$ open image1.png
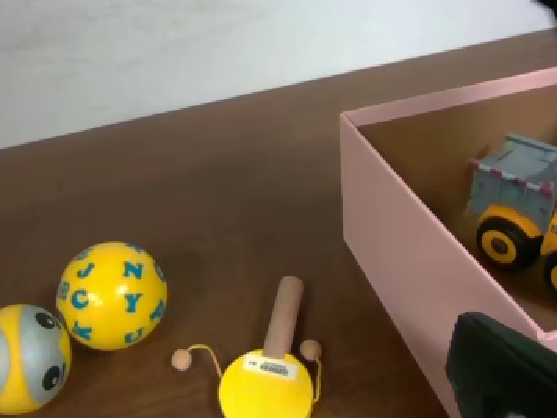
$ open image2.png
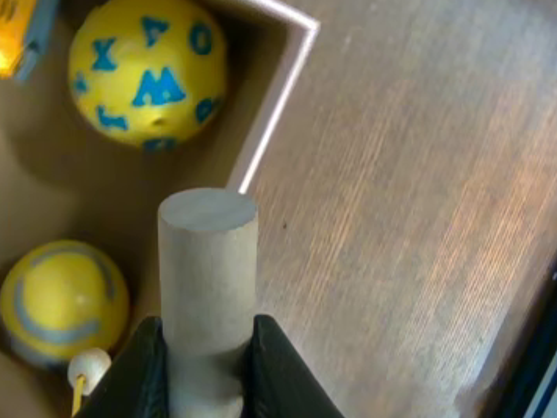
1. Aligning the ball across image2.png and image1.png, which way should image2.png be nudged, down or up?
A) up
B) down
B
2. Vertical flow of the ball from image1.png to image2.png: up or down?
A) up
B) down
A
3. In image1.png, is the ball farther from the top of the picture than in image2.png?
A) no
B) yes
B
